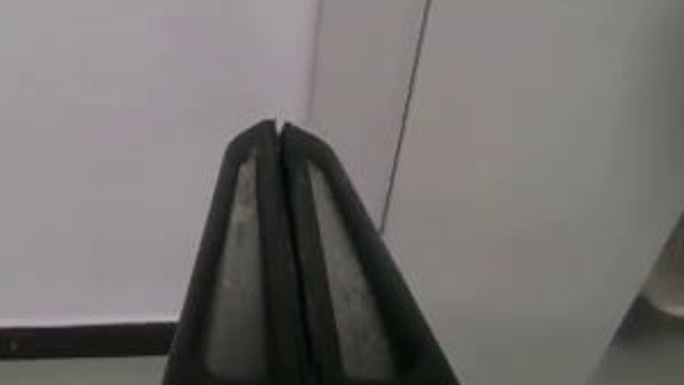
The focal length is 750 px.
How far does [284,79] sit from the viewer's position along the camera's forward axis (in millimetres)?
915

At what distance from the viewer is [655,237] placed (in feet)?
2.443

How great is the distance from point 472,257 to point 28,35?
1.765 feet

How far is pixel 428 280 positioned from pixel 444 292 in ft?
0.098

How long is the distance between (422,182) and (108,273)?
2.084 ft

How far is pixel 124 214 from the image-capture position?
1.015 metres

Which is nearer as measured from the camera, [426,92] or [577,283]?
[426,92]

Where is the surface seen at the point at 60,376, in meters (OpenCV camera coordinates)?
(-0.457, 0.301, 1.165)

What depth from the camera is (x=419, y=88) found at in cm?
56.1

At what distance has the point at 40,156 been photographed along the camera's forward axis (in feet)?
3.027

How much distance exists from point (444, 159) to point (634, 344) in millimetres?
705

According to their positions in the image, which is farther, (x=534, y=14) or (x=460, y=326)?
(x=460, y=326)

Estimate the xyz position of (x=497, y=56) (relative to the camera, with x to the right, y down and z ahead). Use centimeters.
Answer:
(10.8, -9.7, 55.8)

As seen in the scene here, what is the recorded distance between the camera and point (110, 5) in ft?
2.644

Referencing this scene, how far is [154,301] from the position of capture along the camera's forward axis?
3.765ft

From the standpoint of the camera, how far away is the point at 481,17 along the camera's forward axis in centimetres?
53.3

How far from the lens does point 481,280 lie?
0.738 meters

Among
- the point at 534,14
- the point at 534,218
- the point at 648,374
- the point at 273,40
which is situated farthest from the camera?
the point at 648,374

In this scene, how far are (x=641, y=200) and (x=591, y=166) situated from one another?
7.7 centimetres

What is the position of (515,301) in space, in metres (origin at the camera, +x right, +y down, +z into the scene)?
(0.167, 0.107, 0.774)

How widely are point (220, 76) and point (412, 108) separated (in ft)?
1.268

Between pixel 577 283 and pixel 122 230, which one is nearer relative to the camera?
pixel 577 283

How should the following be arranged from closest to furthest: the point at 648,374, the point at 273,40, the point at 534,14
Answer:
the point at 534,14, the point at 273,40, the point at 648,374
